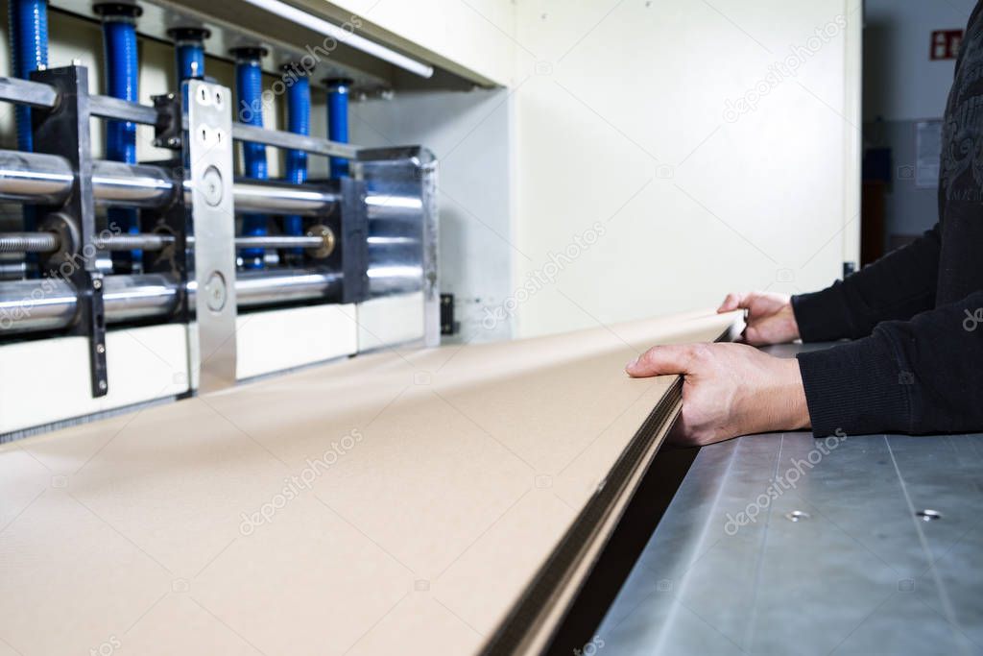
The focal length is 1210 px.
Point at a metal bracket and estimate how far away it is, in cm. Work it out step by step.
Position in the image: (78, 207)
Edges: (57, 69), (95, 394)
Size in pixels = √((95 - 57)² + (394 - 69)²) = 327 px
True size ≈ 46.0 cm
Depth = focal length · true size / size in pixels = 1210 · 46.0 / 327 = 170.2 cm
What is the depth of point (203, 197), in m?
1.91
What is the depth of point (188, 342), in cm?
190.1
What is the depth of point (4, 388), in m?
1.61
